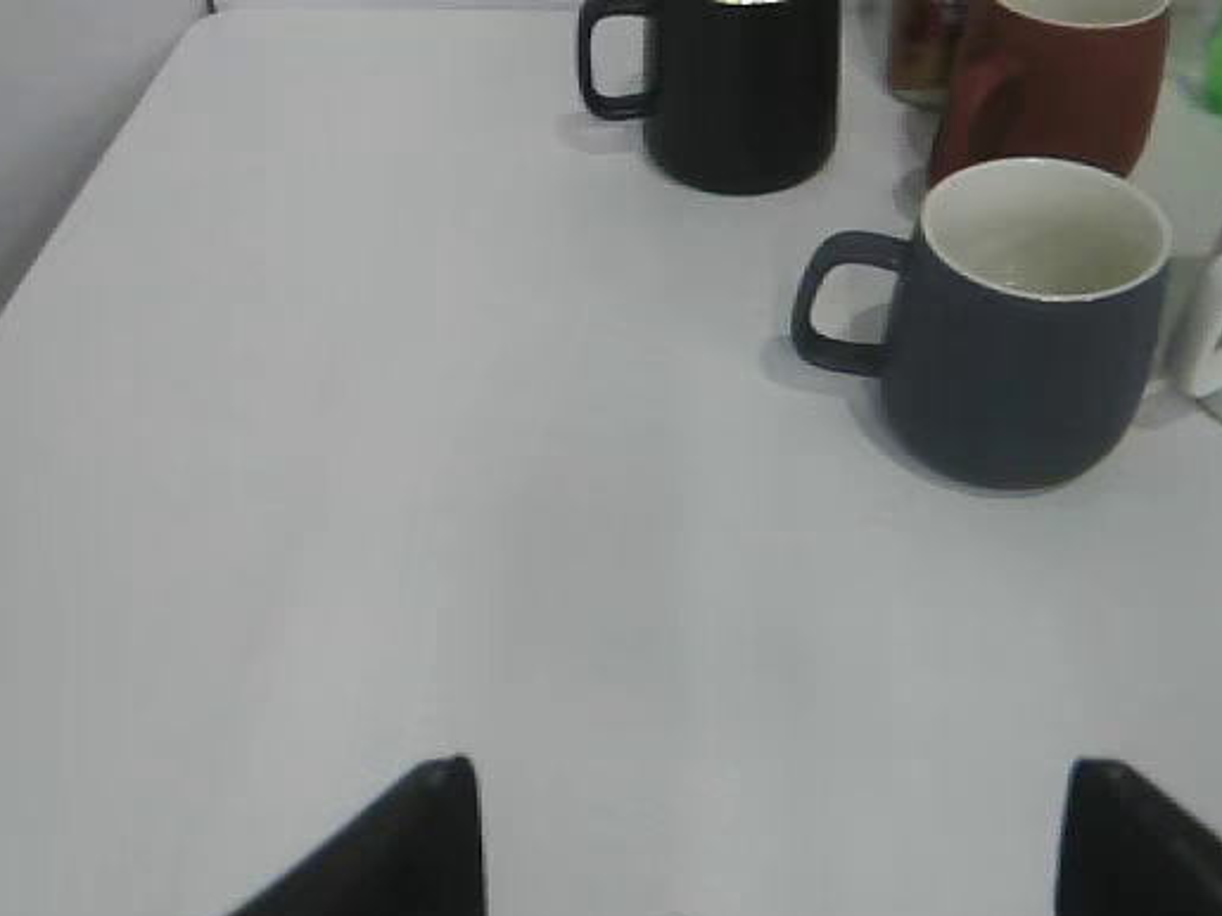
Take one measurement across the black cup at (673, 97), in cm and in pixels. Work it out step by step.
True span: about 11.1 cm
Opposite edges: (582, 97), (836, 97)
Apparent span = 836 - 582 = 254 px
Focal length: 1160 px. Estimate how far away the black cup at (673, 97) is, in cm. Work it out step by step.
Depth = focal length * true span / apparent span = 1160 * 11.1 / 254 = 50.7 cm
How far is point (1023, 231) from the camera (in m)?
0.406
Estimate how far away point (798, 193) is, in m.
0.523
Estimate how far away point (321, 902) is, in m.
0.089
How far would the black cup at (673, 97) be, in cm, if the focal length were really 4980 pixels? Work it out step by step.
Depth = focal length * true span / apparent span = 4980 * 11.1 / 254 = 217.6 cm
